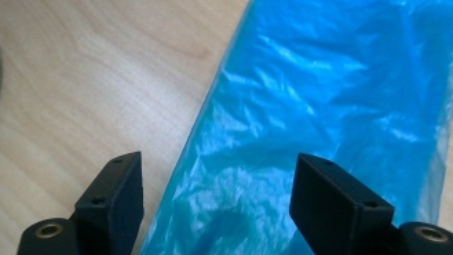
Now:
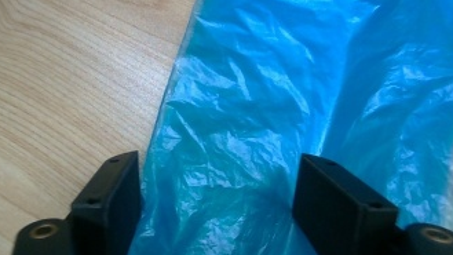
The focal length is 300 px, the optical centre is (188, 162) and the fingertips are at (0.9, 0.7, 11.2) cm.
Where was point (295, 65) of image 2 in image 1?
[298, 117]
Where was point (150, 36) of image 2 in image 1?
[193, 80]
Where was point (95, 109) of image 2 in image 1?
[142, 135]
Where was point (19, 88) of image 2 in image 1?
[80, 110]
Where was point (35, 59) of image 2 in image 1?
[95, 87]
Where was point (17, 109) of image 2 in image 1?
[76, 127]
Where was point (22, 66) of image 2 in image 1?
[84, 92]
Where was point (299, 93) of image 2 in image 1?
[301, 139]
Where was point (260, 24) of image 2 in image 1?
[273, 81]
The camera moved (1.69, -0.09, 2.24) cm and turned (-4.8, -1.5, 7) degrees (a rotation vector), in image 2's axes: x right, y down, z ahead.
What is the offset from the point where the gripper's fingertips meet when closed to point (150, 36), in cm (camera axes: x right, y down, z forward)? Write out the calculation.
Same point in image 1: (193, 80)
Lens distortion: small
With the camera's turn undone = (193, 80) rotated by (4.8, 1.5, -7) degrees = (189, 52)
Parallax in x = 189 - 150 = 39 px
Pixels from centre = 189 - 188 = 1 px
Depth = (focal length × move right - pixels from centre × move ahead) / parallax = (300 × 1.69 - 1 × 2.24) / 39 = (507 - 2.24) / 39 = 504.76 / 39 = 12.9 cm
Right of the camera = (x - centre x) × depth / focal length = (150 - 188) × 12.9 / 300 = -1.6 cm
Down from the camera = (y - centre y) × depth / focal length = (36 - 162) × 12.9 / 300 = -5.4 cm
From the fingertips = (right, down, depth) - fingertips = (-1.6, -5.4, 12.9) - (0.9, 0.7, 11.2) = (-2.5, -6.1, 1.7) cm
Would closing now pinch that exact spot? no
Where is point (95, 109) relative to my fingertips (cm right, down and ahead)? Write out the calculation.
Same point in image 1: (142, 135)
Lens distortion: small
With the camera's turn undone = (142, 135) rotated by (4.8, 1.5, -7) degrees = (145, 115)
Parallax in x = 145 - 95 = 50 px
Pixels from centre = 145 - 188 = -43 px
Depth = (focal length × move right - pixels from centre × move ahead) / parallax = (300 × 1.69 - (-43) × 2.24) / 50 = (507 - (-96.32)) / 50 = 603.32 / 50 = 12.1 cm
Right of the camera = (x - centre x) × depth / focal length = (95 - 188) × 12.1 / 300 = -3.8 cm
Down from the camera = (y - centre y) × depth / focal length = (109 - 162) × 12.1 / 300 = -2.1 cm
From the fingertips = (right, down, depth) - fingertips = (-3.8, -2.1, 12.1) - (0.9, 0.7, 11.2) = (-4.7, -2.8, 0.9) cm
Would closing now pinch that exact spot? no
